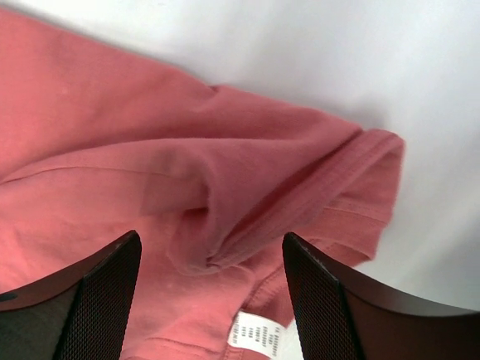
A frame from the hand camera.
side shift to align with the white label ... right by 2.5 cm
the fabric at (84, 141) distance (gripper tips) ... 7.8 cm
